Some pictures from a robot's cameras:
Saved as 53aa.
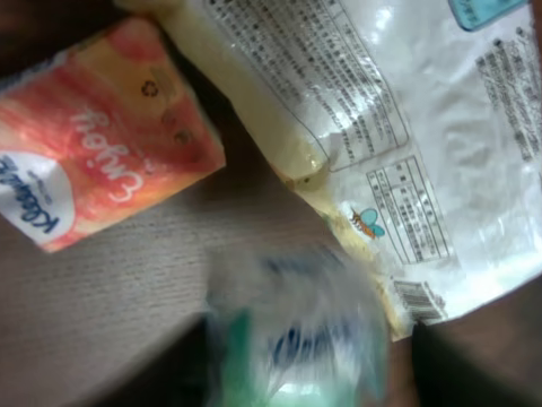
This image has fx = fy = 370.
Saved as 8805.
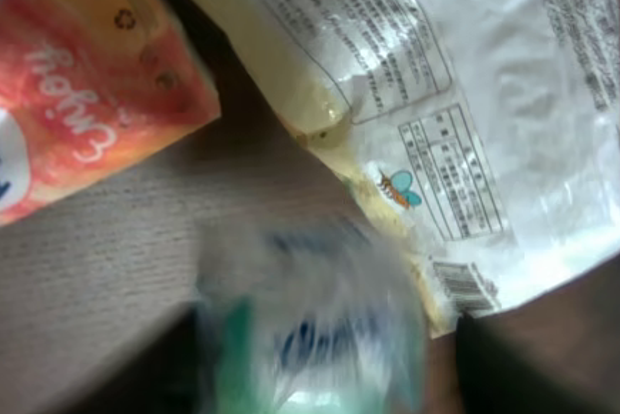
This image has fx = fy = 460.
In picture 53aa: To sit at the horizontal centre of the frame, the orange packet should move right.
